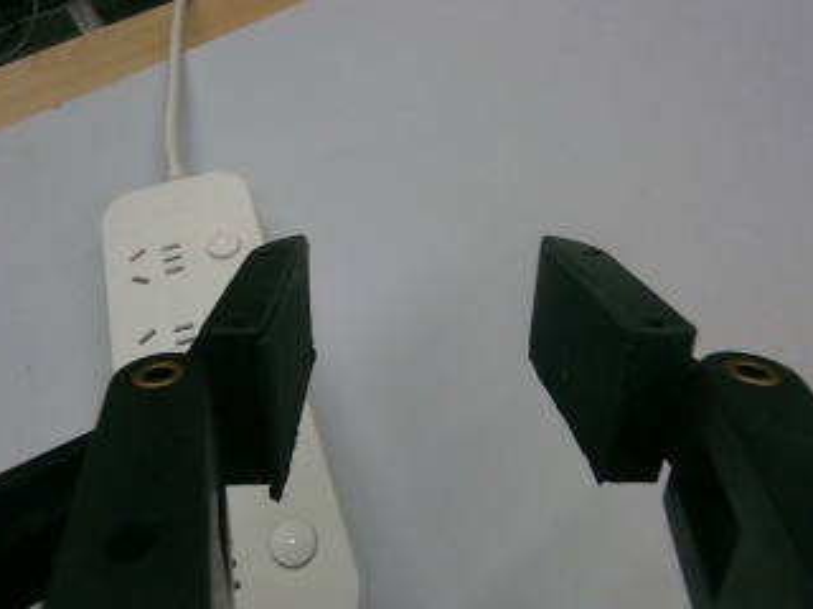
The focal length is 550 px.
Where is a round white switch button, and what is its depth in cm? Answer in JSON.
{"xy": [293, 541], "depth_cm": 17.2}
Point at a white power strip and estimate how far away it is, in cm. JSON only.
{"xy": [181, 234], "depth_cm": 24.2}
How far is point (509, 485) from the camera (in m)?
0.214
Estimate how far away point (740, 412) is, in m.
0.067
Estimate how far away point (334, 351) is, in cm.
24.7
